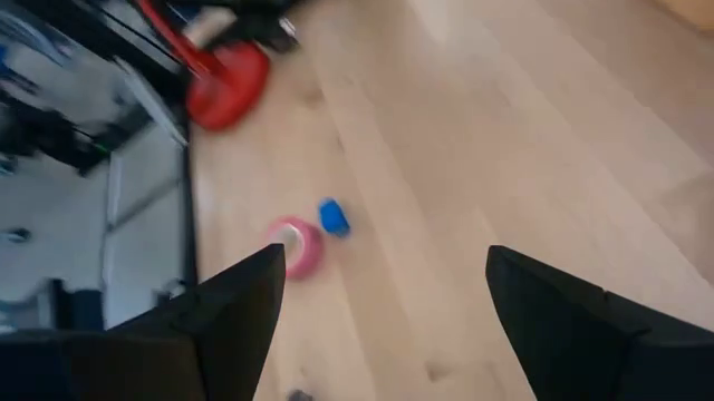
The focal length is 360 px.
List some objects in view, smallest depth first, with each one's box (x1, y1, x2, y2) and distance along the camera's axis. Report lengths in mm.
blue block: [319, 198, 350, 237], 350 mm
pink tape roll: [268, 217, 324, 280], 356 mm
red round base: [186, 42, 270, 130], 525 mm
small dark object: [1, 228, 31, 244], 2875 mm

